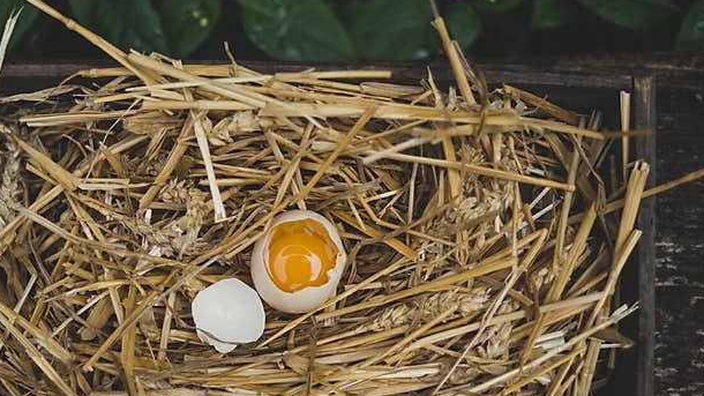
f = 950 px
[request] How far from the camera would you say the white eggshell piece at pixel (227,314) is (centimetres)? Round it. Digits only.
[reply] 43
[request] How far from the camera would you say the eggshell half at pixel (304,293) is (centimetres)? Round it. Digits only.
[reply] 43
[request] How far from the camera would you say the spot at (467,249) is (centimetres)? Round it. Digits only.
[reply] 44
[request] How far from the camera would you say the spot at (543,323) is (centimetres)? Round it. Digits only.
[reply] 43
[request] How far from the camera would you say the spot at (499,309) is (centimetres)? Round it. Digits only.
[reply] 44
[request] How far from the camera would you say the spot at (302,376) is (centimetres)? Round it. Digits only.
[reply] 43
